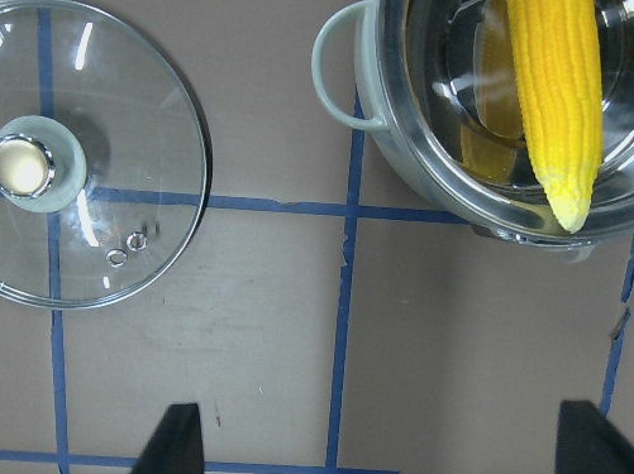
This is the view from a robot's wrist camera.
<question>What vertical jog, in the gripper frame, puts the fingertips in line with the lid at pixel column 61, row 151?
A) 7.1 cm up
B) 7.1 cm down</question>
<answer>A)</answer>
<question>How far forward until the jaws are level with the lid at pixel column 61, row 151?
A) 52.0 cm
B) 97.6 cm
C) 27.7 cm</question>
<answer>C)</answer>
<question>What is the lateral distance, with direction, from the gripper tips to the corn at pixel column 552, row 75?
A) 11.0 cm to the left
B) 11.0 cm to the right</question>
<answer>B)</answer>
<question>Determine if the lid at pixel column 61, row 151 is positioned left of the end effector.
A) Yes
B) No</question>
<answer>A)</answer>
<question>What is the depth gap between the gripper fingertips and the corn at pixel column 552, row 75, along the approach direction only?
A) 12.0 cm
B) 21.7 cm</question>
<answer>B)</answer>
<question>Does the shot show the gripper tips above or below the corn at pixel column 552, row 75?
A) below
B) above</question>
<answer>A)</answer>
